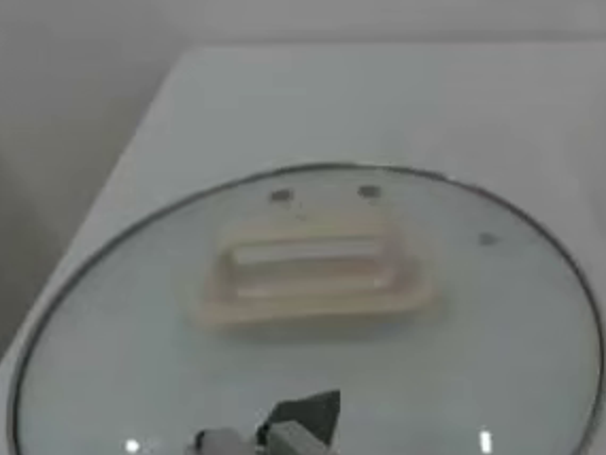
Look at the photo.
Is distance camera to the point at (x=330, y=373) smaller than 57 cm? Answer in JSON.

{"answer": true}

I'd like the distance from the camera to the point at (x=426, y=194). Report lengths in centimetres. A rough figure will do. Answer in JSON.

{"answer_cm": 43}

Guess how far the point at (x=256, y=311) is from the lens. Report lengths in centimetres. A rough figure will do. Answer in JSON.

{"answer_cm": 33}

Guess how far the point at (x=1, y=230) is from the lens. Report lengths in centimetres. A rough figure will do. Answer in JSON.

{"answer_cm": 80}

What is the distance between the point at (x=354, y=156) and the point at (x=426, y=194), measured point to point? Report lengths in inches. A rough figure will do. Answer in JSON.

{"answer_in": 3}

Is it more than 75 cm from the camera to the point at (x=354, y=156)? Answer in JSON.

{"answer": false}

